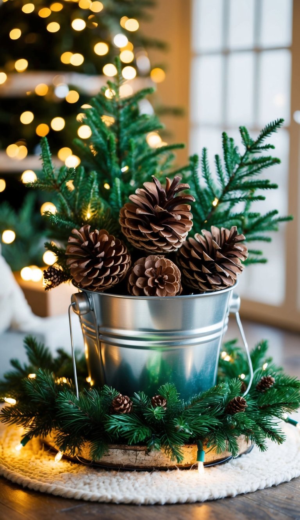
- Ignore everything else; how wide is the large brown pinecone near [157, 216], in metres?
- I'd estimate 0.101 metres.
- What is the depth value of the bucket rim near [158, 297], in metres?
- That's 1.226 metres.
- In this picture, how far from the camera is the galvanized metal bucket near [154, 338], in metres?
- The galvanized metal bucket near [154, 338] sits about 1.251 metres away.
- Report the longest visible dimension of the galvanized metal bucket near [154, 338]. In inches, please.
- around 9.9 inches
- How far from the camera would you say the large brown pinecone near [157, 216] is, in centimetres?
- It's about 125.5 centimetres away.
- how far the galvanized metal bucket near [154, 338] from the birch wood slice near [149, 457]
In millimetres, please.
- Roughly 173 millimetres in a straight line.
